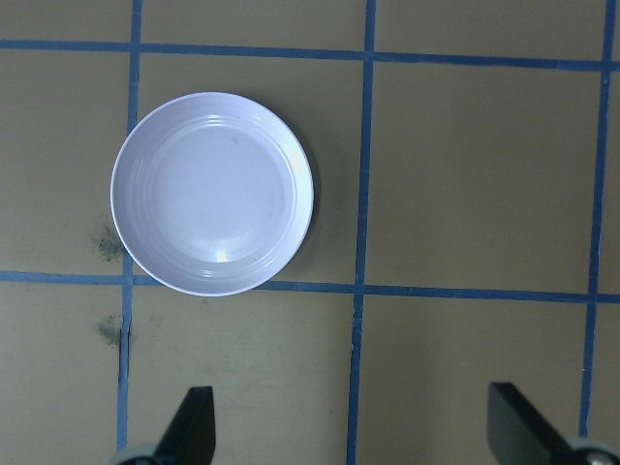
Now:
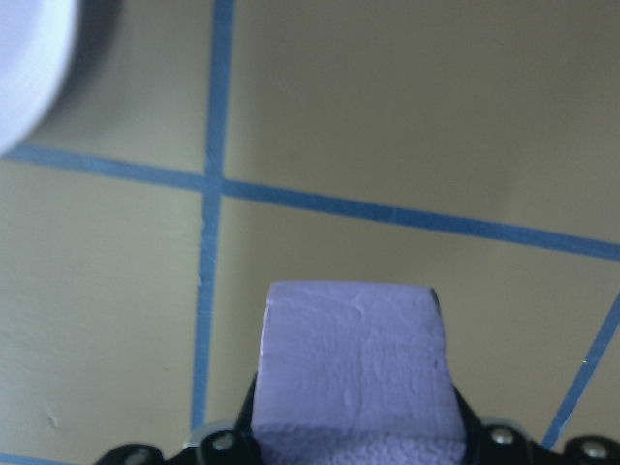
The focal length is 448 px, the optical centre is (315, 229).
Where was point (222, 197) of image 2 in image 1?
[364, 294]
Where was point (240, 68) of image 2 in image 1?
[370, 230]
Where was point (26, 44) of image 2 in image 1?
[273, 231]
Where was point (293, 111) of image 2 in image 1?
[396, 247]
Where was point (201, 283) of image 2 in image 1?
[353, 347]
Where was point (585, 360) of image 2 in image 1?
[583, 368]
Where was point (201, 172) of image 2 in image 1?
[353, 283]
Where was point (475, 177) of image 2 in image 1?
[490, 268]
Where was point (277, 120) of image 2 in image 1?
[389, 252]
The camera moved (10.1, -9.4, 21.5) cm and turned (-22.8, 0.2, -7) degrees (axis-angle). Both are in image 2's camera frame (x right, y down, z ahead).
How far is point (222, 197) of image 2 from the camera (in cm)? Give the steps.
In image 1: (364, 294)
Lens distortion: small
Without the rotation = (364, 294) rotated by (22.8, -0.2, 7) degrees = (366, 119)
Parallax in x = 366 - 222 = 144 px
Pixels from centre = 366 - 315 = 51 px
Depth = (focal length × move right - pixels from centre × move ahead) / parallax = (448 × 10.1 - 51 × 21.5) / 144 = (4524.8 - 1096.5) / 144 = 3428.3 / 144 = 23.8 cm
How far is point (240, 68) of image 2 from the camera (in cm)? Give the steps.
In image 1: (370, 230)
Lens distortion: small
Without the rotation = (370, 230) rotated by (22.8, -0.2, 7) degrees = (384, 50)
Parallax in x = 384 - 240 = 144 px
Pixels from centre = 384 - 315 = 69 px
Depth = (focal length × move right - pixels from centre × move ahead) / parallax = (448 × 10.1 - 69 × 21.5) / 144 = (4524.8 - 1483.5) / 144 = 3041.3 / 144 = 21.1 cm
